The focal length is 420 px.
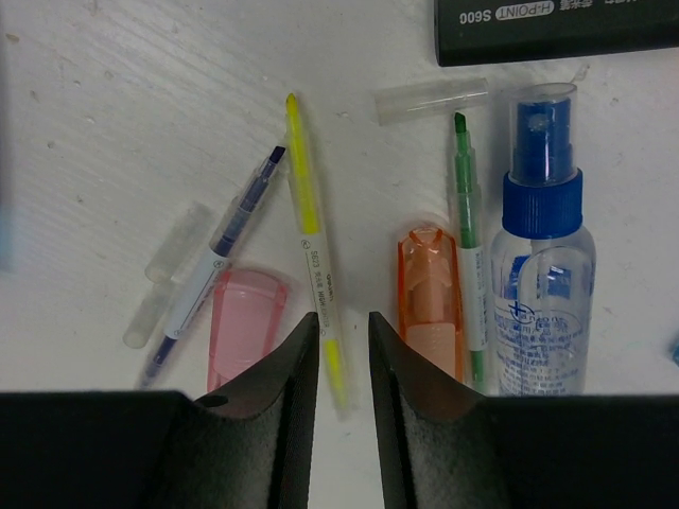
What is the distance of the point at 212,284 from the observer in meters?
0.162

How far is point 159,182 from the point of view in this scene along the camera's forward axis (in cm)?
14.5

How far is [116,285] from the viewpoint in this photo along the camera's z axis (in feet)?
0.553

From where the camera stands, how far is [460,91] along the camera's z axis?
0.127 meters

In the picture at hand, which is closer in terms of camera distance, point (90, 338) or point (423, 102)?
point (423, 102)

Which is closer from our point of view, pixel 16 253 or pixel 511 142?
pixel 511 142

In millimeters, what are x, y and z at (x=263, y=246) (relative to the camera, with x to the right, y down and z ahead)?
(-32, -5, 157)

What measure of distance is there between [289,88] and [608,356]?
0.170 m

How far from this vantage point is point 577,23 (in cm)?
10.5

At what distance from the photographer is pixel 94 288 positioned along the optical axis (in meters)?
0.170

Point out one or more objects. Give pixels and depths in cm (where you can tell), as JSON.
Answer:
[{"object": "green pen", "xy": [466, 244], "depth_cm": 14.8}, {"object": "translucent pink eraser", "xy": [244, 328], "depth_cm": 16.4}, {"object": "clear blue-capped bottle", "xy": [545, 256]}, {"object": "purple pen", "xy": [212, 271], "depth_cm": 15.8}, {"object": "thin yellow pen", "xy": [312, 276], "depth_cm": 16.1}, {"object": "orange eraser", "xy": [430, 308], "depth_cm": 15.6}]

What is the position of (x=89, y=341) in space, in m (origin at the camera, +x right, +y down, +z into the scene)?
(-0.116, 0.036, 0.185)

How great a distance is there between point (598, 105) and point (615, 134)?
0.012 meters

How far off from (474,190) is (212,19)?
0.096 m

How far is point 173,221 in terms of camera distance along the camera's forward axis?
153 millimetres

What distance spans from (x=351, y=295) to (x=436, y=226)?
43 mm

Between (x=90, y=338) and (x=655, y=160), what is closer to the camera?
(x=655, y=160)

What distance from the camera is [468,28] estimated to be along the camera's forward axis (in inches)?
4.26
